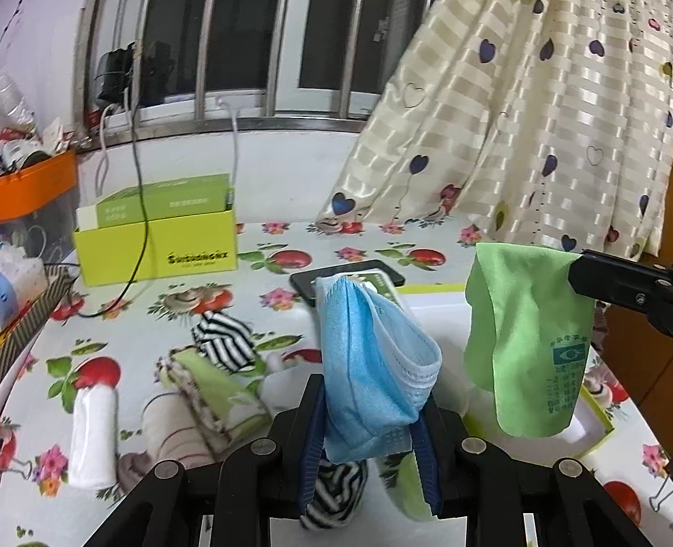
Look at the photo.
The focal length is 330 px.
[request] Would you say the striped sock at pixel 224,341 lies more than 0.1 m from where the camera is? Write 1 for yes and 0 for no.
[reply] 1
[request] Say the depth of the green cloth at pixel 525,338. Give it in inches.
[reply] about 6 in
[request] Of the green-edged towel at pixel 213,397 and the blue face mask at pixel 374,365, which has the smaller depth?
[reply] the blue face mask
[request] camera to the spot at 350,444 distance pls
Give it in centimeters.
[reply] about 10 cm
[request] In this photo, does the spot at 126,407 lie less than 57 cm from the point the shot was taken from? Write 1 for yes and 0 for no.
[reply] 1
